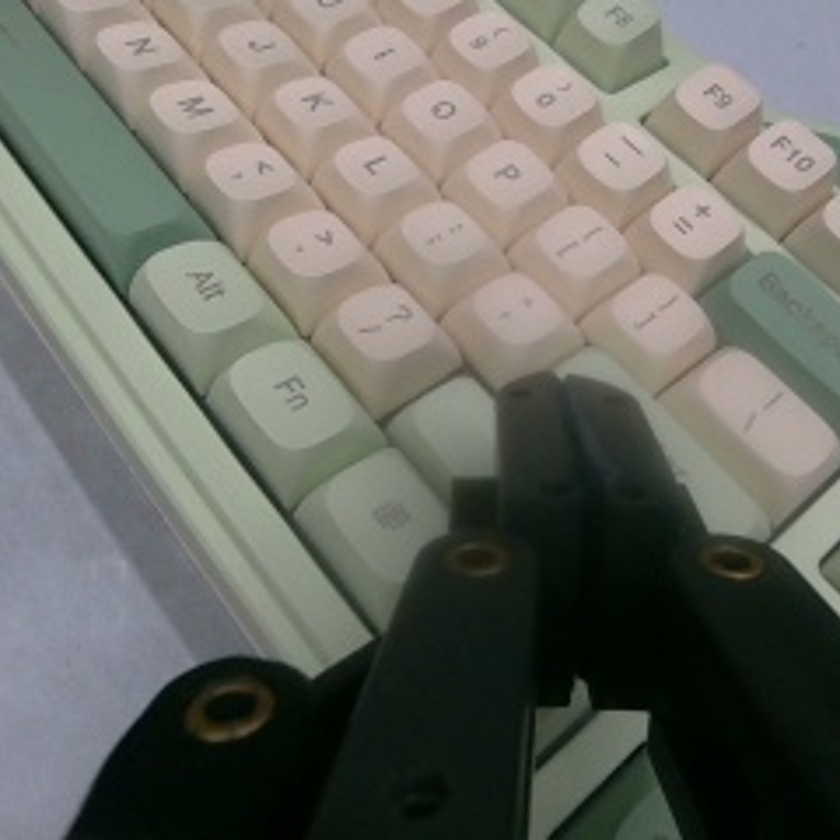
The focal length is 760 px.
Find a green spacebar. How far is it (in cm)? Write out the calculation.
Location: (127, 215)
Endpoints: (13, 153), (94, 92)
Apparent size = √((94 - 13)² + (153 - 92)²) = 101 px
Real size ≈ 1.7 cm
Depth = focal length · real size / apparent size = 760 · 1.7 / 101 = 12.8 cm
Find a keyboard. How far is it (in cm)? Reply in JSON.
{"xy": [330, 211], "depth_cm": 13.4}
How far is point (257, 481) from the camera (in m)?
0.111
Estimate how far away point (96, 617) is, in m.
0.116
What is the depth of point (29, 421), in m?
0.130
